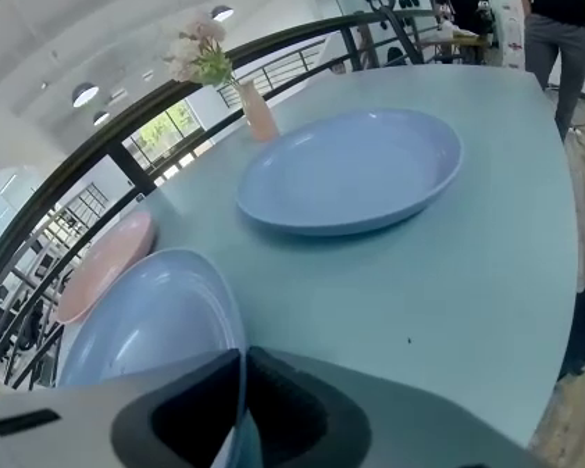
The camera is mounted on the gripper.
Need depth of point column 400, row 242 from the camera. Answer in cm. Approx. 16.3 centimeters
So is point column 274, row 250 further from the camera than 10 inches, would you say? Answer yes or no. No
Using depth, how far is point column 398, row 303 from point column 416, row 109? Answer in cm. Approx. 34.9 centimeters
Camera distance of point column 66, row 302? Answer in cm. Approx. 22.6 centimeters
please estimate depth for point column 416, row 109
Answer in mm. Approx. 320 millimeters
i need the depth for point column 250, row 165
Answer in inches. Approx. 11.4 inches
